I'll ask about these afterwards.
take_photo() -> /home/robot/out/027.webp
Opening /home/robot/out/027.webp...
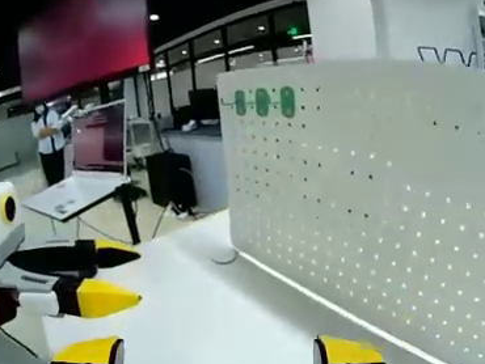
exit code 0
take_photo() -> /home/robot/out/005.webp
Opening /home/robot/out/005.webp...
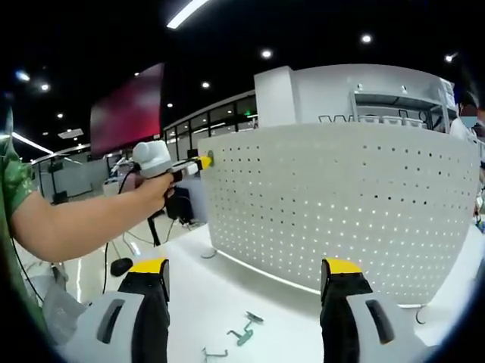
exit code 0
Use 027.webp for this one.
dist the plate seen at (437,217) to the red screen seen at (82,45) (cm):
86.2
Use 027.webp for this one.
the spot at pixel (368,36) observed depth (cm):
207.4
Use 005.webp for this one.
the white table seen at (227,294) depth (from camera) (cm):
33.0
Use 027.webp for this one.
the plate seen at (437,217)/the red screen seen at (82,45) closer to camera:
plate
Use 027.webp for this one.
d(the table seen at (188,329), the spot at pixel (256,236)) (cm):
21.7
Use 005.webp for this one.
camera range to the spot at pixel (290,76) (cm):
215.3
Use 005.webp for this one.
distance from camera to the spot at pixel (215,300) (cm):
31.2
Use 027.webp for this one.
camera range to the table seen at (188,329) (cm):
37.9
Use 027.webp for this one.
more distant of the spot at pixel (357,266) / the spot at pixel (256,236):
spot at pixel (256,236)
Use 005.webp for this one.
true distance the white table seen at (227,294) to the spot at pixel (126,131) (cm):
74.6
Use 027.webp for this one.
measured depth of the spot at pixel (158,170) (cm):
274.9
